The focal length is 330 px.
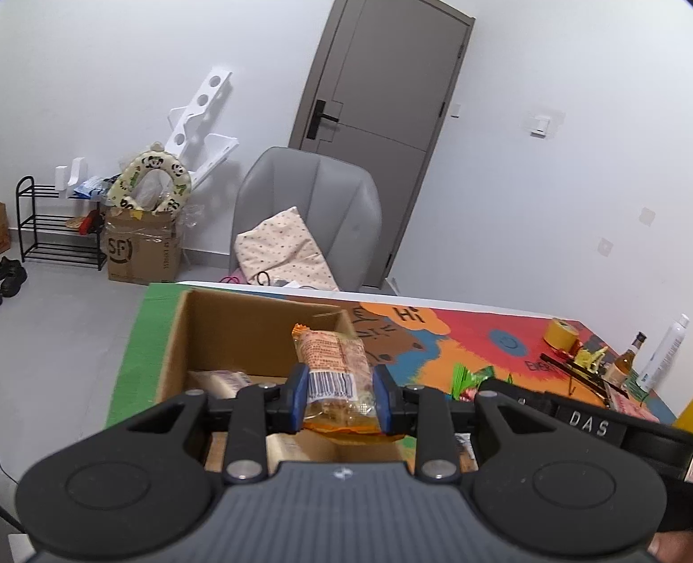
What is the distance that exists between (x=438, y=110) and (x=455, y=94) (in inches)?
6.23

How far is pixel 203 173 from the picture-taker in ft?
4.927

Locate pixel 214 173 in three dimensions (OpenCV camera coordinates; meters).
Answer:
(-0.733, -0.613, 1.698)

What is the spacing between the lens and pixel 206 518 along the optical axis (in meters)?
0.042

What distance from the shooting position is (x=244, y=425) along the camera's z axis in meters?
0.075

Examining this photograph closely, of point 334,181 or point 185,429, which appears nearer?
point 185,429

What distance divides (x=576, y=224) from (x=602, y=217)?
0.390ft

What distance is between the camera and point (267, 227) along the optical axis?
99.4 centimetres

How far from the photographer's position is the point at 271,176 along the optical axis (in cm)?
100.6

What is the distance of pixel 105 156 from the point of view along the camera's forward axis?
4.669 ft

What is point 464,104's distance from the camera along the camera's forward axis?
5.569 ft

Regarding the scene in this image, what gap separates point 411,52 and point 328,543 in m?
2.175

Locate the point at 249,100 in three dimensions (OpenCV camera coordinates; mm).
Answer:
(-521, -987, 1562)

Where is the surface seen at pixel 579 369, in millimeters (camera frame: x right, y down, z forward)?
(504, 183, 571)

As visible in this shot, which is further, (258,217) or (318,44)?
(318,44)

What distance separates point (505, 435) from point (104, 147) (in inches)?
82.24

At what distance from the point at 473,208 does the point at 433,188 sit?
1.407ft

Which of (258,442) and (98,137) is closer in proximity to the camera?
(258,442)

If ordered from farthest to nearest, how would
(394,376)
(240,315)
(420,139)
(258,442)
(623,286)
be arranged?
(420,139) → (623,286) → (394,376) → (240,315) → (258,442)

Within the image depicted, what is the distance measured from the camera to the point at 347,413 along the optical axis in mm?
132

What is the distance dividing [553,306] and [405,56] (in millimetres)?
1602

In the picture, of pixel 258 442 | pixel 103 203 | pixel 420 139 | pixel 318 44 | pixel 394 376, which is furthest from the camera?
pixel 420 139

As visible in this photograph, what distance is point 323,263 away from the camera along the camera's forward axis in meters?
1.071
